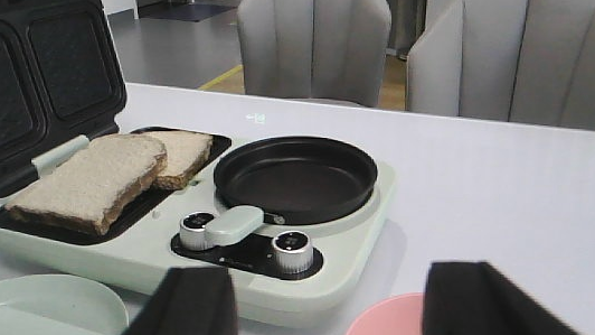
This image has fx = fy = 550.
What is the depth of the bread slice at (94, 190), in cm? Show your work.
Physical size ≈ 13.1 cm
Opposite edges: (47, 224), (161, 142)
Apparent size = √((161 - 47)² + (224 - 142)²) = 140 px
Depth = focal length × physical size / apparent size = 550 × 13.1 / 140 = 51.5 cm
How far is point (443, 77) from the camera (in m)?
1.286
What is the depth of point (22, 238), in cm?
48.5
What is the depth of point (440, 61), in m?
1.277
